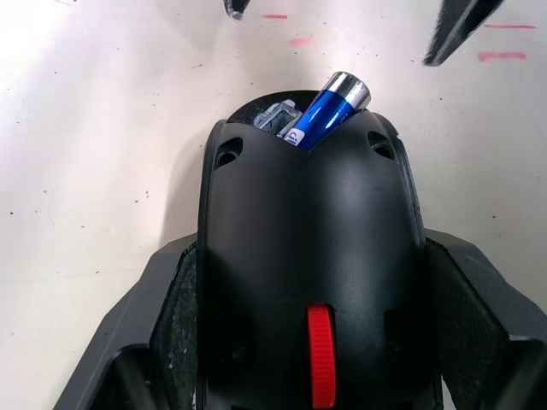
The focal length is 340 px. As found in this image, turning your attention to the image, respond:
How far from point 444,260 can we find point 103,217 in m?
0.10

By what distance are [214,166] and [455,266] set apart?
0.06 m

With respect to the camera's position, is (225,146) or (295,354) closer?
(295,354)

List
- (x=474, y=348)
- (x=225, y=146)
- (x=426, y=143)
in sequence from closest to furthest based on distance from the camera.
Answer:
(x=474, y=348), (x=225, y=146), (x=426, y=143)

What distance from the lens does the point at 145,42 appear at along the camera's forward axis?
152 mm

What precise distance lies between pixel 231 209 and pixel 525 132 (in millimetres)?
117

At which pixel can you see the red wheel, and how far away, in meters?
(321, 357), 0.064 meters

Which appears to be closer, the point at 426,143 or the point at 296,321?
the point at 296,321

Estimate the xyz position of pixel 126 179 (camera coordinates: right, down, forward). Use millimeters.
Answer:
(-55, -9, 120)

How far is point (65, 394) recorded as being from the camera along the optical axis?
0.167ft

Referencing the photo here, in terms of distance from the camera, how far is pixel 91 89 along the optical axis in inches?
5.52

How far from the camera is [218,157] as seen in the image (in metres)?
0.10

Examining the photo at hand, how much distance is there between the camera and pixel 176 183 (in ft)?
0.39

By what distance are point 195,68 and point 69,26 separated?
71 mm

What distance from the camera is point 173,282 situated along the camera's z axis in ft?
0.22

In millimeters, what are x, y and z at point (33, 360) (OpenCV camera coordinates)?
(-70, 44, 94)

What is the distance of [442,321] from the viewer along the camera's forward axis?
7.5 centimetres

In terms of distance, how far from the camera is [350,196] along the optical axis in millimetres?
83
